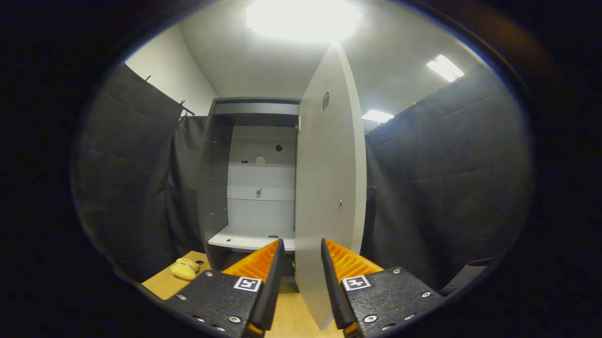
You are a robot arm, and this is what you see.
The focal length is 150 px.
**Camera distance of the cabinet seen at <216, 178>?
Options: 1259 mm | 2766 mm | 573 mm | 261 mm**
573 mm

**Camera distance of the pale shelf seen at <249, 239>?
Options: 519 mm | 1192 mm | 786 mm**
519 mm

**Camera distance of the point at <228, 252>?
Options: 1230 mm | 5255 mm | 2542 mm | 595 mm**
595 mm

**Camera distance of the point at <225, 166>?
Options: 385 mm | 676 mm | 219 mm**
676 mm

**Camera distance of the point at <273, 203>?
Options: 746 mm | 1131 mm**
746 mm

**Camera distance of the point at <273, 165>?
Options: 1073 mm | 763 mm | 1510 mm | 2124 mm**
763 mm

